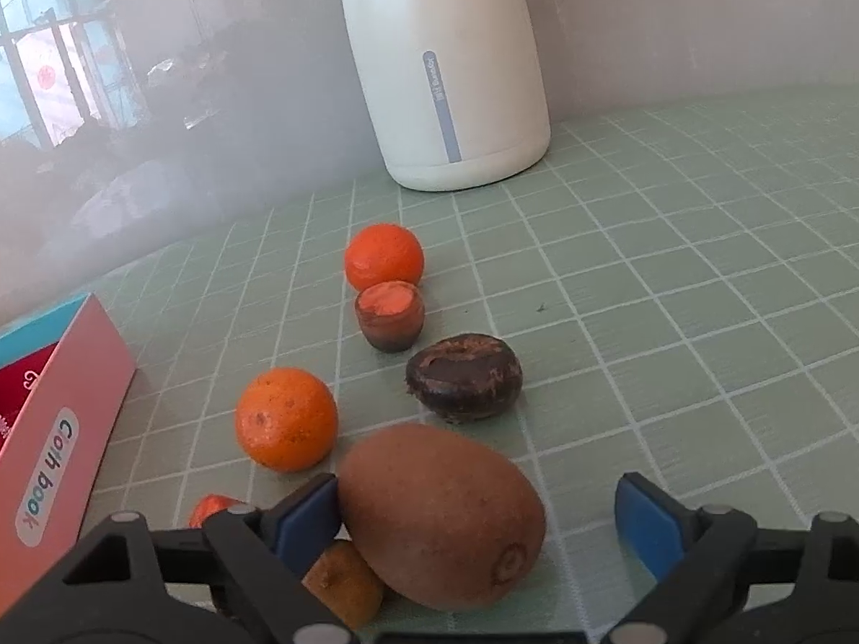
When you look at this picture and think about how far things are from the camera, which would you say is nearer, the small dull-orange fruit at (344, 579) or the dimpled round orange mandarin? Answer in a sentence.
Answer: Comparing how far the small dull-orange fruit at (344, 579) and the dimpled round orange mandarin are from the camera, the nearer is the small dull-orange fruit.
How wide is the dark brown wrinkled fruit at (464, 377) from the gripper's point of view? A rough figure will do. Answer in a sentence.
Answer: To fit around the dark brown wrinkled fruit at (464, 377), the fingers should spread 39 mm.
Nearer to camera: the fuzzy brown oval kiwi, or the dark brown wrinkled fruit at (464, 377)? Answer in a sentence.
Answer: Of the fuzzy brown oval kiwi and the dark brown wrinkled fruit at (464, 377), the shallower in depth is the fuzzy brown oval kiwi.
Between the dimpled round orange mandarin at (288, 420) and the dark brown wrinkled fruit at (464, 377), how far is it? A rough figure will do. Answer in a sentence.
Answer: The Euclidean distance from the dark brown wrinkled fruit at (464, 377) to the dimpled round orange mandarin measures 63 mm.
